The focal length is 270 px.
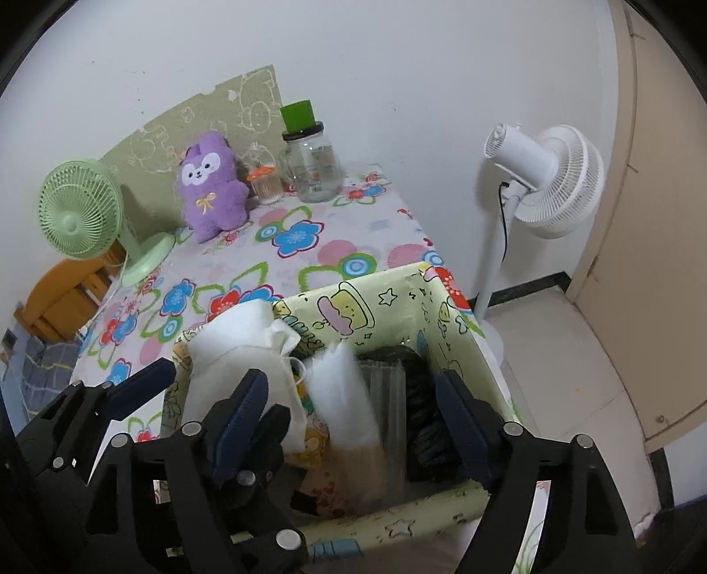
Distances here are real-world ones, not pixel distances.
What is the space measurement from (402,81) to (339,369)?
1.917ft

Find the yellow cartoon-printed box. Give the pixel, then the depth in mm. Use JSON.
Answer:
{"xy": [397, 287], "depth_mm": 182}

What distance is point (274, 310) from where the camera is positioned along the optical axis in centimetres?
17.7

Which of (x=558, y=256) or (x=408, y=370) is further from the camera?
(x=558, y=256)

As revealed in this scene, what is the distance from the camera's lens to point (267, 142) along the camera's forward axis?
1.608ft

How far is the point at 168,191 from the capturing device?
1.651ft

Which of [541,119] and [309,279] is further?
[541,119]

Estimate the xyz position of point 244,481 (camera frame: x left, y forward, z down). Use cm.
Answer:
(3.6, 7.1, 6.0)

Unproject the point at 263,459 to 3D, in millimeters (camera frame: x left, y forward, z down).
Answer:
(33, 86, 58)

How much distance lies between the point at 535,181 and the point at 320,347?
1.847 ft

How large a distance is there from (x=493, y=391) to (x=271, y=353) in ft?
0.386

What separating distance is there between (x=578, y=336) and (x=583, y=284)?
0.232 metres

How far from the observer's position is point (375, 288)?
0.587ft

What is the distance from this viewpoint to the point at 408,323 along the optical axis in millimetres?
208

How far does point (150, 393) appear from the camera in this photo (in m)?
0.119

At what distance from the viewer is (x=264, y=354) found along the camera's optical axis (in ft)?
0.466

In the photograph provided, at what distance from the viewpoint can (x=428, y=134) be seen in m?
0.525

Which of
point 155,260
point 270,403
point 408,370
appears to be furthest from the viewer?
point 155,260
